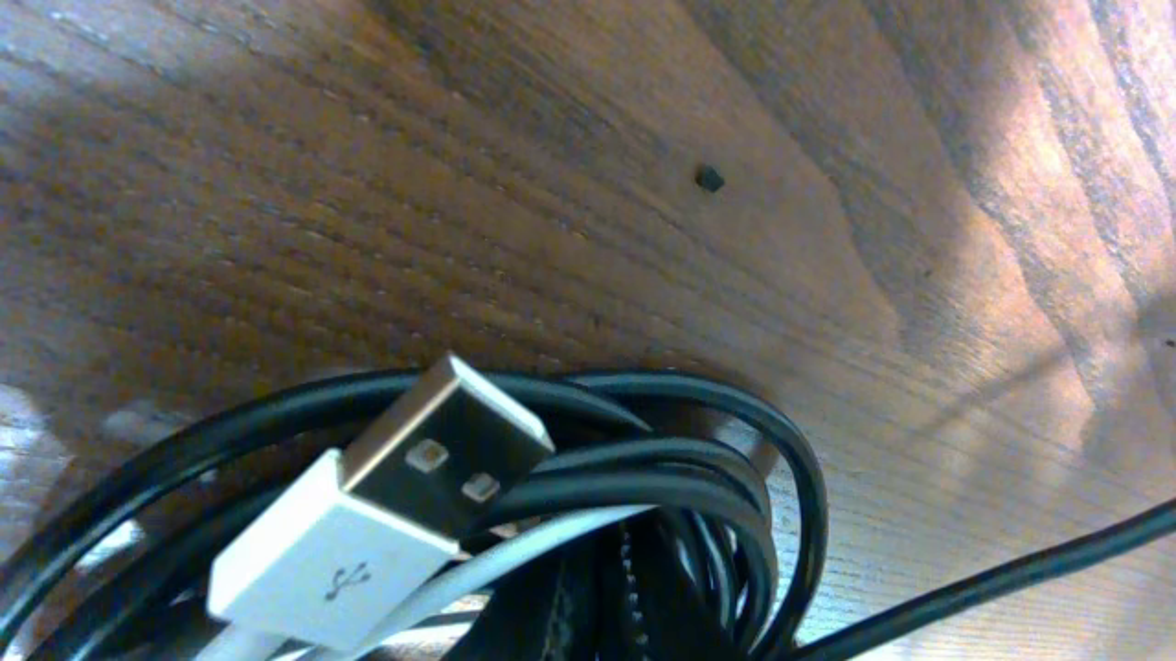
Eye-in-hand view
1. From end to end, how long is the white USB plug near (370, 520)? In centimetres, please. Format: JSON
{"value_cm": 3.4}
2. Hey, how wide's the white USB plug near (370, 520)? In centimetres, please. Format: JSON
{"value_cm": 1.7}
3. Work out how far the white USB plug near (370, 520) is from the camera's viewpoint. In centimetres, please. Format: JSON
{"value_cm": 5.5}
